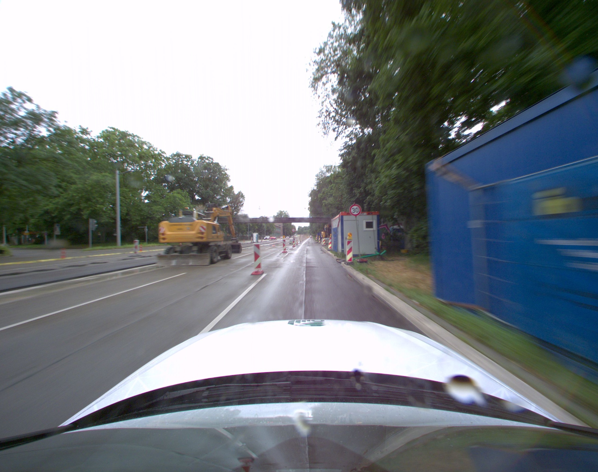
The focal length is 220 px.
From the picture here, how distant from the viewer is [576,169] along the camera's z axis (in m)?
2.06

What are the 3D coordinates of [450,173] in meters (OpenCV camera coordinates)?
(2.55, -1.04, 3.87)

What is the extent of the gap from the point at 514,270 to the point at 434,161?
7.89ft

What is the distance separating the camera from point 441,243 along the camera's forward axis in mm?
4246

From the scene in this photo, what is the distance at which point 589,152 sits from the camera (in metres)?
2.00

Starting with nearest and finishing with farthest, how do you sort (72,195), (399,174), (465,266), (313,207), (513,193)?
(513,193) → (465,266) → (399,174) → (72,195) → (313,207)

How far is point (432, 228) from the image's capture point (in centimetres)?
448

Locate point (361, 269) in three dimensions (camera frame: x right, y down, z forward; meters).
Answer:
(2.34, 1.37, 9.01)

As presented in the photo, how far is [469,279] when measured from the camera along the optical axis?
3.55m

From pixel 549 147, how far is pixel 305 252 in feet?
62.9

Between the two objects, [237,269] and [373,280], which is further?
[237,269]

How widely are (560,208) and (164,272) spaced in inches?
459

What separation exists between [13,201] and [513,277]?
3496 cm

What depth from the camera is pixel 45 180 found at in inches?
785

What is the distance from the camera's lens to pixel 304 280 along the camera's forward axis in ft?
24.9

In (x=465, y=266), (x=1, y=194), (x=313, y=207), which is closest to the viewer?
(x=465, y=266)

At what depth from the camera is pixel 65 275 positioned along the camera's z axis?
9243 millimetres

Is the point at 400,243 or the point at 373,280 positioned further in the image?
the point at 400,243

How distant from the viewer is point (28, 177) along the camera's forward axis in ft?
62.8

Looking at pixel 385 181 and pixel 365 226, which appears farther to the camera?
pixel 365 226

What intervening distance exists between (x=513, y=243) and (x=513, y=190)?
0.64 meters

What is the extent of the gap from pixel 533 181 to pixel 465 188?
1.09m

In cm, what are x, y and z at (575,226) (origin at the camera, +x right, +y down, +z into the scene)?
(255, -7, 209)
